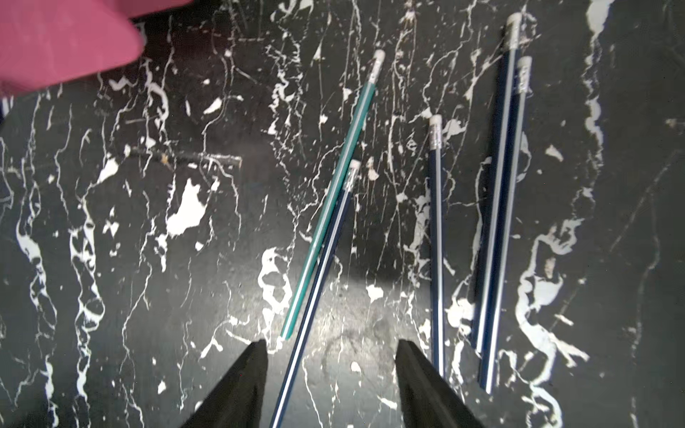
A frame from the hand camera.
Query: Can you estimate how far the surface at <437, 233> is from the surface at <59, 299>? (Unit: cm) Format: JSON
Result: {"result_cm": 30.2}
Query: From where this photo was taken, how far away is the surface at <606, 196>? (Unit: cm) Format: JSON
Result: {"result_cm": 14.0}
Query: Tell me which of the surface at <59, 299> and the surface at <503, 357> is more distant from the lens. Format: JSON
Result: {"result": "surface at <59, 299>"}
